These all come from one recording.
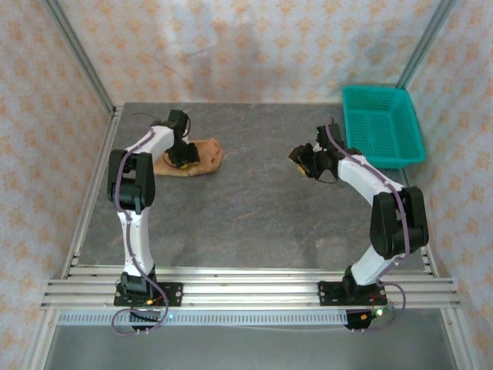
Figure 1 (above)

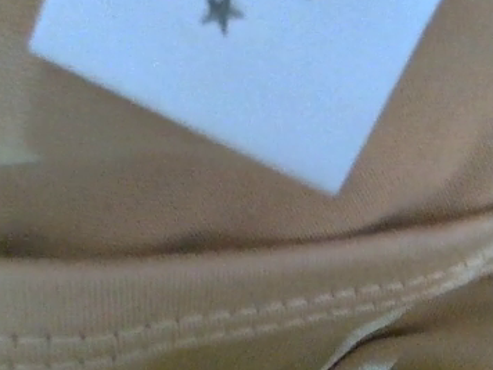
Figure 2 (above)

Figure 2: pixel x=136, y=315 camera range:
7.2 centimetres
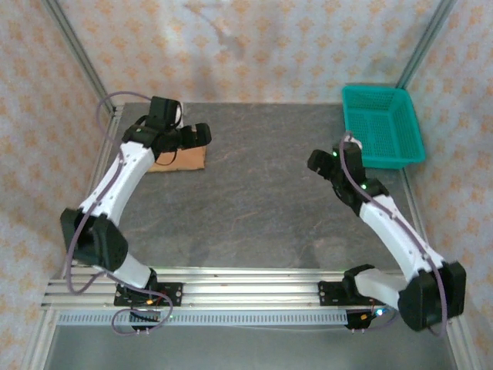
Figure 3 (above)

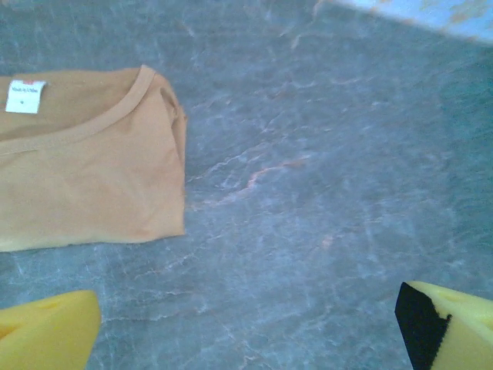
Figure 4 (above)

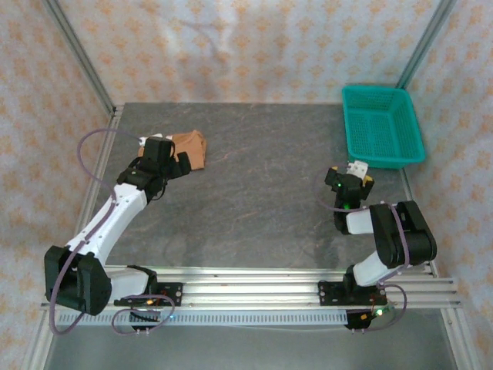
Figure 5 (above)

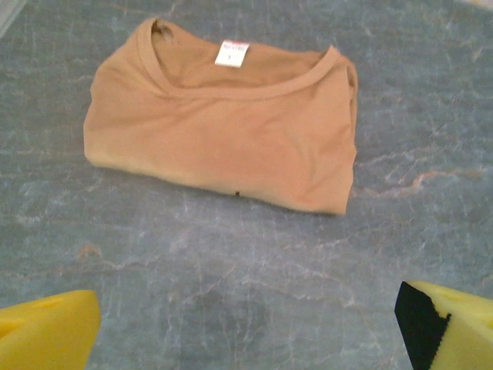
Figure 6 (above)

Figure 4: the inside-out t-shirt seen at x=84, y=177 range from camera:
25.9 centimetres
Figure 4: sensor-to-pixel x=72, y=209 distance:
25.3 centimetres
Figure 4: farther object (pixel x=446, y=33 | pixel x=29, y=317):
Pixel x=446, y=33
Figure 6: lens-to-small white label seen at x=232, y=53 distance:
27.2 centimetres
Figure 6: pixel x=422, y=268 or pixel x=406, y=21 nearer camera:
Pixel x=422, y=268
